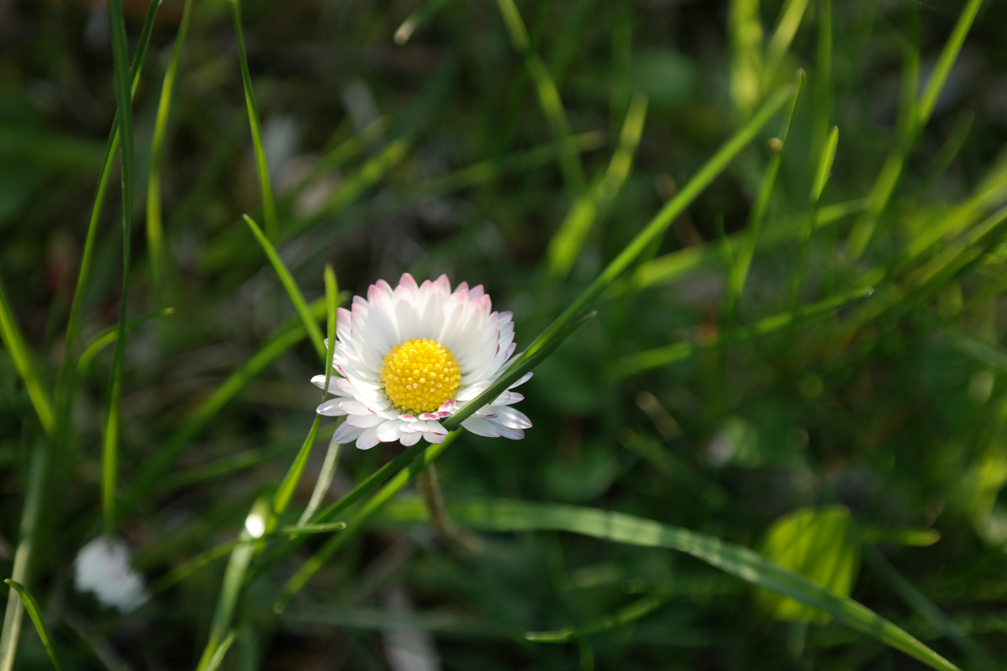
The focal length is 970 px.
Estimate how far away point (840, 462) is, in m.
0.140
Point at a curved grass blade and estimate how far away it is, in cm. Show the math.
Location: (628, 255)
Edges: (449, 430), (790, 86)
Size in the image = √((790 - 449)² + (430 - 86)²) = 484 px
Real size ≈ 5.3 cm
Distance = focal length × real size / size in the image = 970 × 5.3 / 484 = 10.6 cm
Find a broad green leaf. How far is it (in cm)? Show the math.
Location: (813, 556)
Edges: (787, 619), (834, 506)
Size in the image = √((834 - 787)² + (619 - 506)²) = 122 px
Real size ≈ 1.5 cm
Distance = focal length × real size / size in the image = 970 × 1.5 / 122 = 11.9 cm
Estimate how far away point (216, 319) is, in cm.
14.6
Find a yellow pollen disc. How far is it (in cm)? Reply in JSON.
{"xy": [420, 375], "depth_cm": 9.4}
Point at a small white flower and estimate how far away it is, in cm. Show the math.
Location: (420, 364)
Edges: (311, 380), (513, 350)
Size in the image = √((513 - 311)² + (380 - 350)²) = 204 px
Real size ≈ 2.0 cm
Distance = focal length × real size / size in the image = 970 × 2.0 / 204 = 9.5 cm
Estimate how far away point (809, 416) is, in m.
0.142
